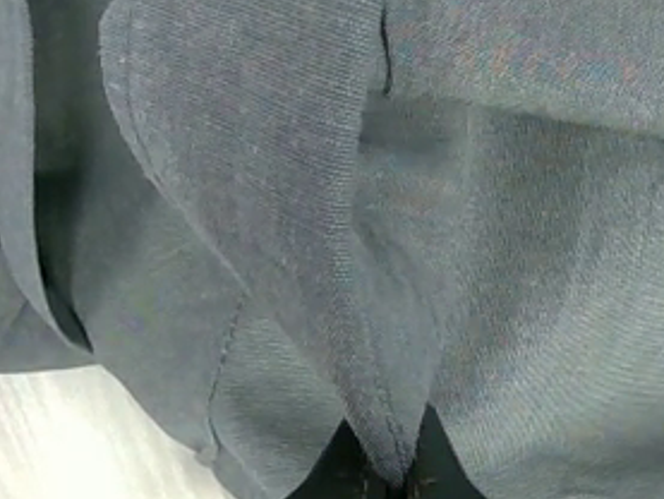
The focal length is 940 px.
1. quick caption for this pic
A close-up of folded grey cloth with dark gripper tips at the bottom edge and a pale surface beneath.
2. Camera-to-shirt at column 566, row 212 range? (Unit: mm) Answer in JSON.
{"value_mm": 173}
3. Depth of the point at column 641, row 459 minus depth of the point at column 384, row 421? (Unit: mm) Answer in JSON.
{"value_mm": 97}
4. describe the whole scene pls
Grey fabric fills most of the view, with folds, seams and overlapping layers. Dark gripper tips at the bottom edge are at a gathered, narrow part of the cloth. A pale surface shows in the lower left corner.
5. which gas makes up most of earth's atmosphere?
Nitrogen
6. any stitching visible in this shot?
Yes, there are stitched seams.
